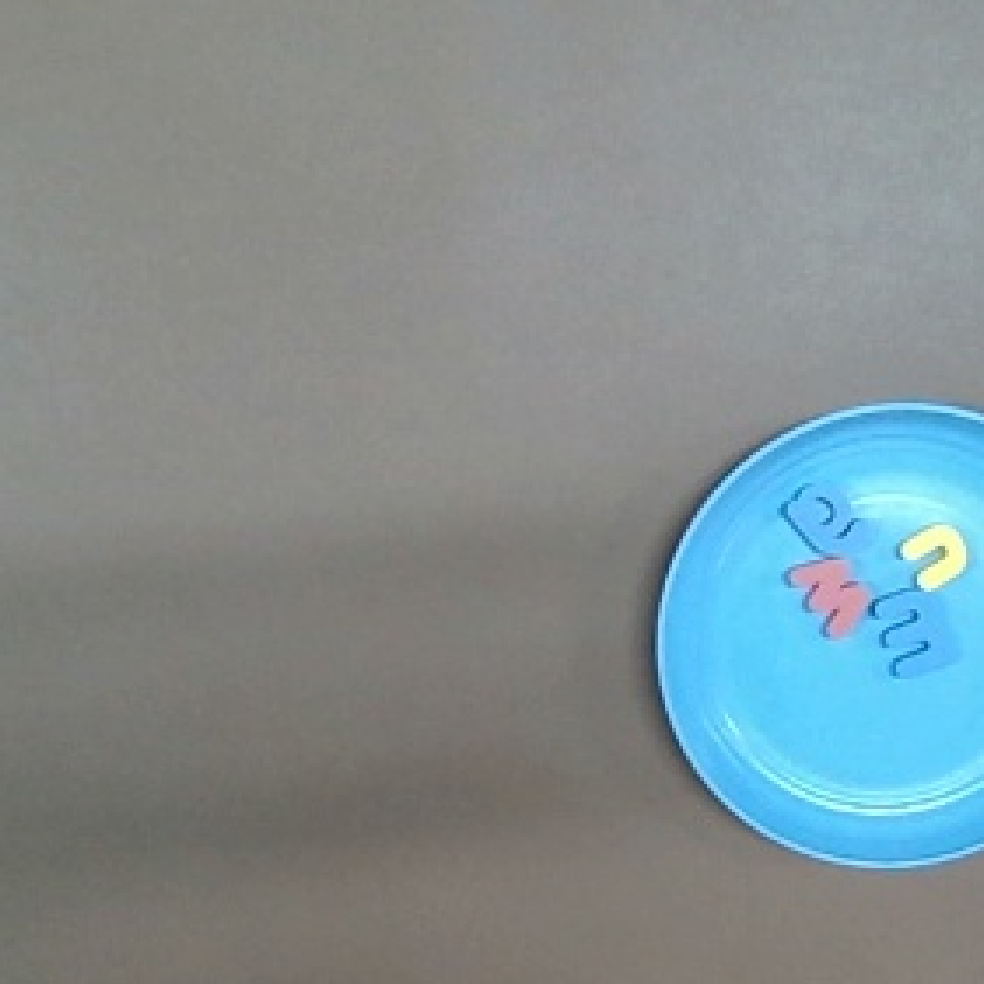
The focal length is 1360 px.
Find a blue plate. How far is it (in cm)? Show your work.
Pixel: (894, 614)
Opposite edges: (896, 404), (896, 866)
Span in pixels = 866 - 404 = 462 px
True span: about 19.5 cm
Depth = focal length * true span / span in pixels = 1360 * 19.5 / 462 = 57.4 cm
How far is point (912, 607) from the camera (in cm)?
57.3
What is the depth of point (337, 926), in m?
0.62
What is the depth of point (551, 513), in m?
0.57
